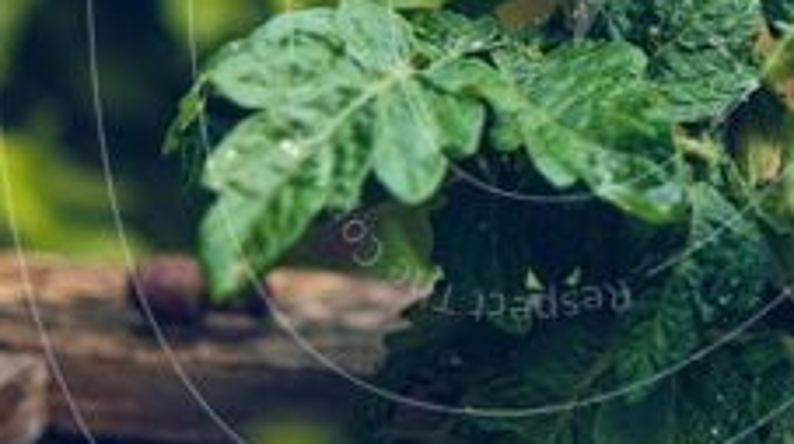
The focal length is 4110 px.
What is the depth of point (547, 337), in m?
1.387
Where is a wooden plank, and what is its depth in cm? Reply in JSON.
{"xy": [99, 337], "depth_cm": 163.8}
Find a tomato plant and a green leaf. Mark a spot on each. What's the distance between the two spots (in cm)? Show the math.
Tomato plant: at (739, 176), depth ≈ 136.4 cm
Green leaf: at (330, 124), depth ≈ 125.0 cm
Difference in the image plane ≈ 12.9 cm
Depth difference = 136.4 - 125.0 = 11.4 cm
Straight-line distance = √(difference in the image plane² + depth difference²) = √(12.9² + 11.4²) = 17.2 cm
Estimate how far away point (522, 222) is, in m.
1.381
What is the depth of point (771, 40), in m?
1.380
